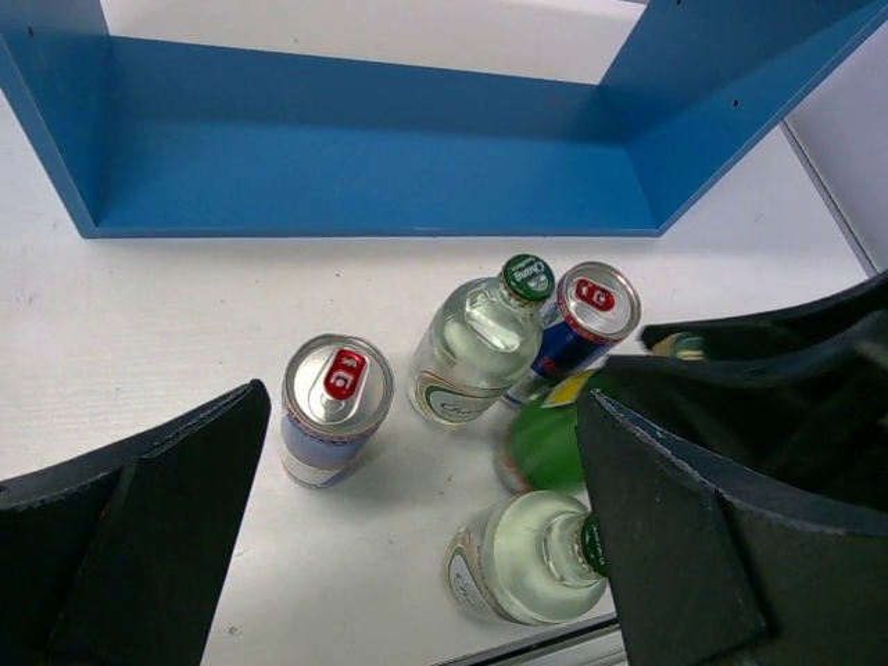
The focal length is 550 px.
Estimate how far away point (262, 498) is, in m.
0.346
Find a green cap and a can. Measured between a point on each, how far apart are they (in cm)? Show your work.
Green cap: at (529, 276), depth ~ 26.9 cm
Can: at (337, 394), depth ~ 25.1 cm
Gap across the image ~ 10.7 cm
Depth gap = 26.9 - 25.1 = 1.8 cm
Distance = sqrt(gap across the image**2 + depth gap**2) = sqrt(10.7**2 + 1.8**2) = 10.9 cm
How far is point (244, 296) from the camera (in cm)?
40.1
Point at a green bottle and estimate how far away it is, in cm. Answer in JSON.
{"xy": [537, 454], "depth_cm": 31.4}
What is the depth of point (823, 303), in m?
0.205
